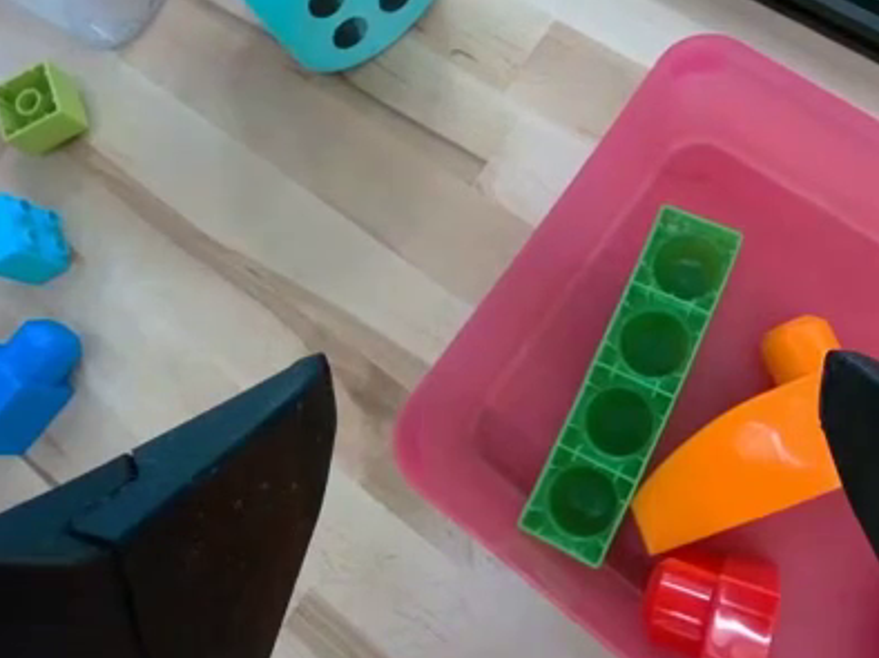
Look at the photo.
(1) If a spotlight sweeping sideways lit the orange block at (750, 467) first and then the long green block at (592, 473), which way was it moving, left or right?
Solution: Left
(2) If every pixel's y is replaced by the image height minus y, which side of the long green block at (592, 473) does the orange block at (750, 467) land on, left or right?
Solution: Right
